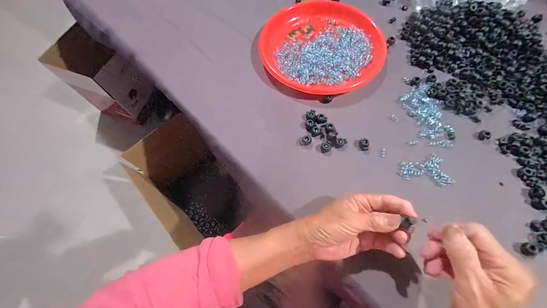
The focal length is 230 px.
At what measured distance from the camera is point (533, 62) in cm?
40.2

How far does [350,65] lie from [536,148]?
30.9 centimetres

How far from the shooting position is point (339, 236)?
0.272 meters

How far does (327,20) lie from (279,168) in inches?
12.66

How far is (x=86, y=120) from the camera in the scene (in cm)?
109.5

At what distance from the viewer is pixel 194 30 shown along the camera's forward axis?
0.549 m

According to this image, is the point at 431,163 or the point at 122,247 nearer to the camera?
the point at 431,163

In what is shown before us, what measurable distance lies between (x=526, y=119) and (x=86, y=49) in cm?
119.8

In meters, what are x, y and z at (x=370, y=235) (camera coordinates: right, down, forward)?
(0.123, 0.103, 0.295)

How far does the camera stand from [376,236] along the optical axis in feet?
0.957

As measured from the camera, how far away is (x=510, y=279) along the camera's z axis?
20.1 centimetres

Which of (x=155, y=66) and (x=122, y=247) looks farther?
(x=122, y=247)

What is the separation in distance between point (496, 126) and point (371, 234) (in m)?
0.287

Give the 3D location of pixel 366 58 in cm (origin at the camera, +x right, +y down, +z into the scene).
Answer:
(17.0, -17.5, 42.9)

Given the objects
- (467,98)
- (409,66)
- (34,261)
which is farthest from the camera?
(34,261)

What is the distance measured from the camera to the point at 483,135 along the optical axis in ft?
1.206

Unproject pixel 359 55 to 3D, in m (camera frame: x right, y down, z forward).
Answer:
(0.159, -0.183, 0.433)

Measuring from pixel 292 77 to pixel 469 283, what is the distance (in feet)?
1.179

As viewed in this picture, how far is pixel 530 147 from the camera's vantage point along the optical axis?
1.163 ft

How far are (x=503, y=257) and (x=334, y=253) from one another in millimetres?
157

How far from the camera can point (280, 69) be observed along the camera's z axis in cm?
43.1

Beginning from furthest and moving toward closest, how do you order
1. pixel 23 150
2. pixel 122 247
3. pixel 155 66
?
pixel 23 150 → pixel 122 247 → pixel 155 66

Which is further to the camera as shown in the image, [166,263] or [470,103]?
[470,103]
